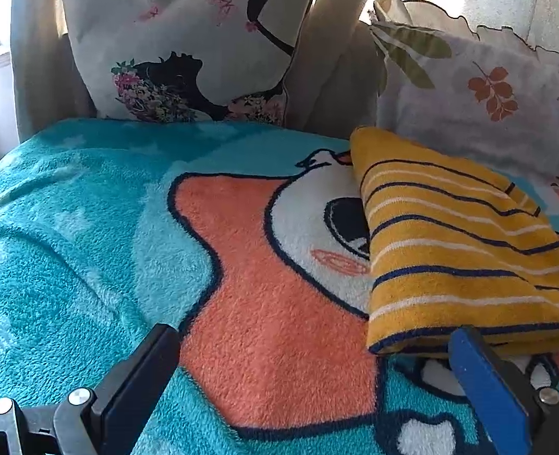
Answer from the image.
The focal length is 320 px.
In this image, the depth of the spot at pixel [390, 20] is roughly 332 mm.
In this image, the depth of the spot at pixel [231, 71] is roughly 372 mm.
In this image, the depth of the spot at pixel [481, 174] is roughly 285 mm.
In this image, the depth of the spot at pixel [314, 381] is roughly 179 mm.
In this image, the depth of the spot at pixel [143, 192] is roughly 322 mm.
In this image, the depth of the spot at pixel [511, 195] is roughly 272 mm.
